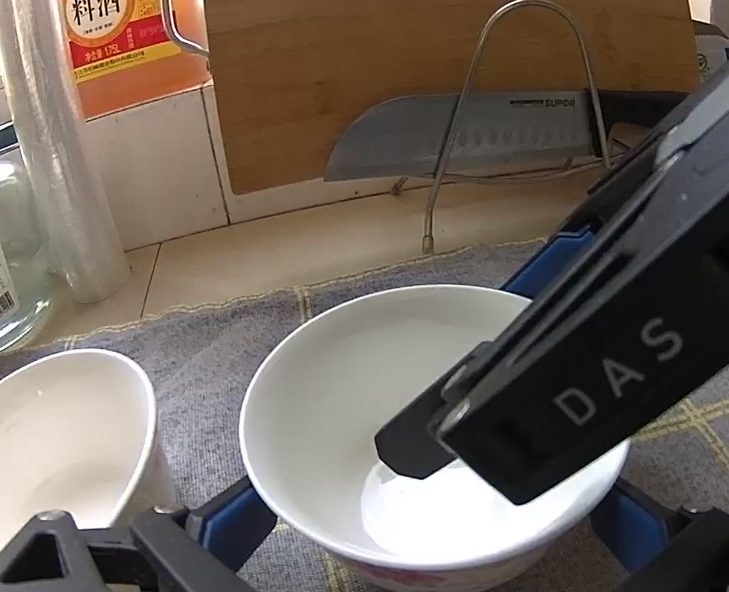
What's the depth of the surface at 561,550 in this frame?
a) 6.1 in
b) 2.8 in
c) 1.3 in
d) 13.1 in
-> a
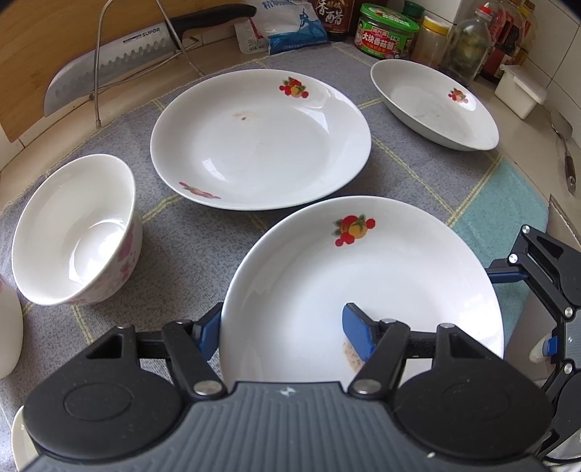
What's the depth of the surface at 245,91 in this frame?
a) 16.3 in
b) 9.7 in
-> b
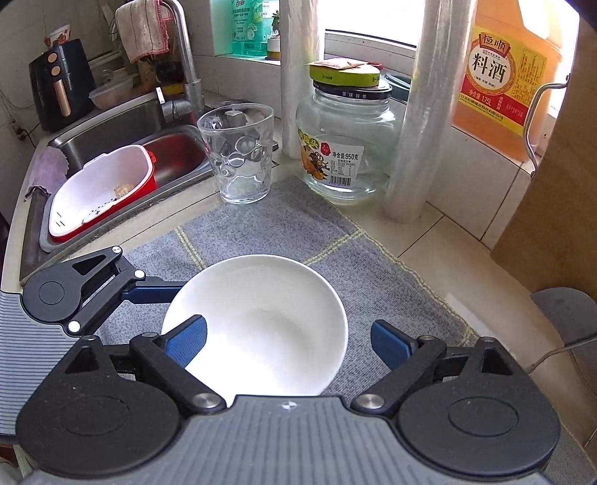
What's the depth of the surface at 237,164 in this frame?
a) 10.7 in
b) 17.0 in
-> a
